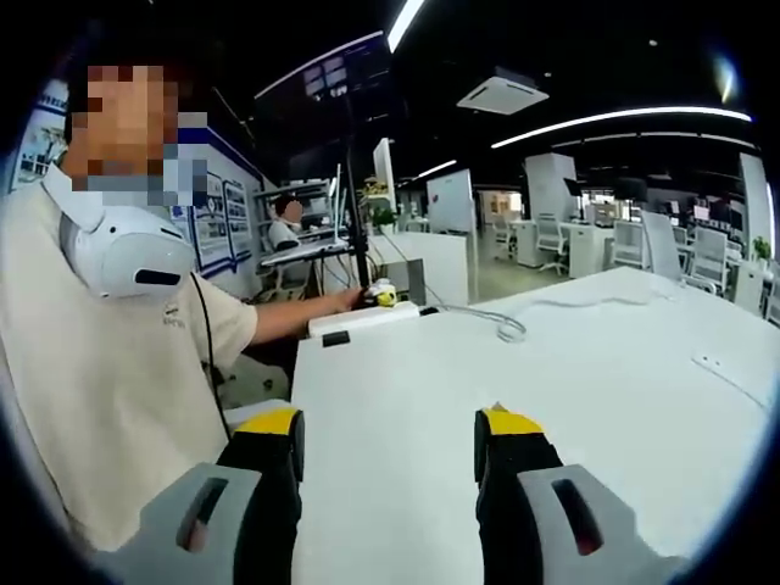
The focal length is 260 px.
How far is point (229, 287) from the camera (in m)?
2.57
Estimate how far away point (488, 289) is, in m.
2.91
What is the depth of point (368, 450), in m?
0.21
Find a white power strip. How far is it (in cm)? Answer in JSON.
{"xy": [367, 317], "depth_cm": 50.3}
